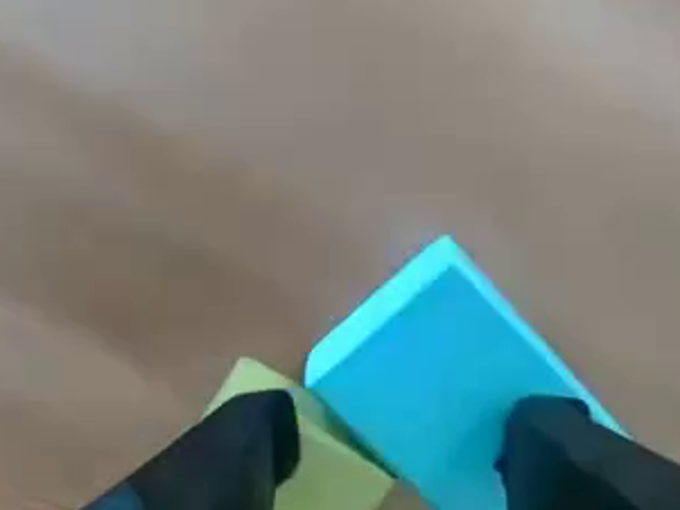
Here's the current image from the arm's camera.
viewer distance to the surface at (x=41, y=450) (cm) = 11.4
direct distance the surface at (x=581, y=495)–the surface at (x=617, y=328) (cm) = 4.0
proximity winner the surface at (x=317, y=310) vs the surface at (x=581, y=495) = surface at (x=581, y=495)
